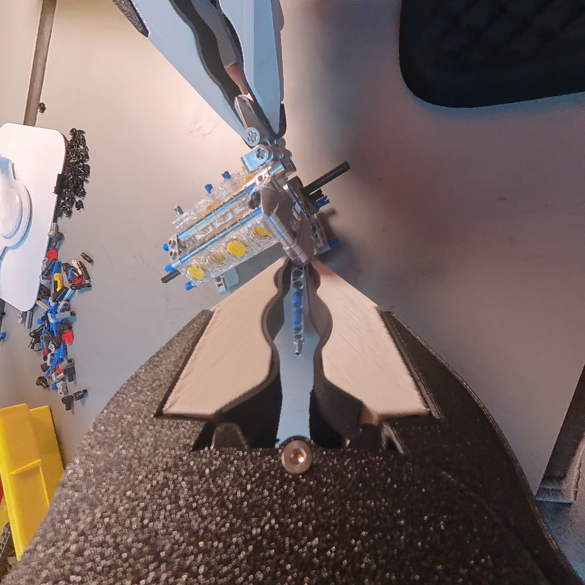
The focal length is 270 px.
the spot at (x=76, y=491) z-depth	5.2cm
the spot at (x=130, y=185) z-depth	28.0cm
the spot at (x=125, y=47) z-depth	28.3cm
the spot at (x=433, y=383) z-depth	7.0cm
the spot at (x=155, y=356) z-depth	8.2cm
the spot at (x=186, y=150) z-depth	25.1cm
